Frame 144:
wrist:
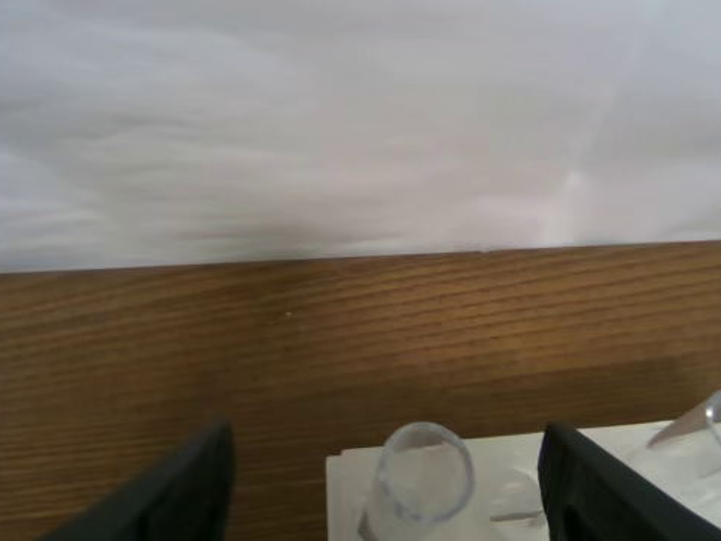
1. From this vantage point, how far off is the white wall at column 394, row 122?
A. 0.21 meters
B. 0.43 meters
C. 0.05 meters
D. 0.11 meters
A
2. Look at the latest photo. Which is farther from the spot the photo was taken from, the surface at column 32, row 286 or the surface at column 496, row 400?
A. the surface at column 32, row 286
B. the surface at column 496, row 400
A
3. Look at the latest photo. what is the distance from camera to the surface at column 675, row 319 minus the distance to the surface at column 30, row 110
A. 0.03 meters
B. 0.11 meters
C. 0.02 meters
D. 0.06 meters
D
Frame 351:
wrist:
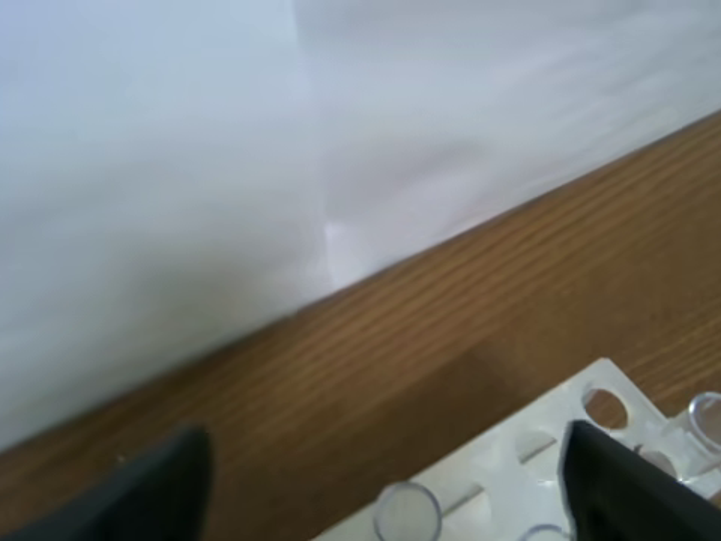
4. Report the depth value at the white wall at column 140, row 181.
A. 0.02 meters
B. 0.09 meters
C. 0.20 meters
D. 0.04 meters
C
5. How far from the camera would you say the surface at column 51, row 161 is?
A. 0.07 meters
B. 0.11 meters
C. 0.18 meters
C
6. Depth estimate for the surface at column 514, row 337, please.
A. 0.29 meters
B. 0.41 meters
A
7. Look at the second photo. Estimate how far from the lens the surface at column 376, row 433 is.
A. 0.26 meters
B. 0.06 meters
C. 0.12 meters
A
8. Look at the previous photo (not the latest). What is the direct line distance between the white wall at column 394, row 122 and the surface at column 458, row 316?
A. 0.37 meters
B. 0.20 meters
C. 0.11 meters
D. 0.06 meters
C
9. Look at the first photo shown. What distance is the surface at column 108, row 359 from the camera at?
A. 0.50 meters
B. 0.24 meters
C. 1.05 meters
B
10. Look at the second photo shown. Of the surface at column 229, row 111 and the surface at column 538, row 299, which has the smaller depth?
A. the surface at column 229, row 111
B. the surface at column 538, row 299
A
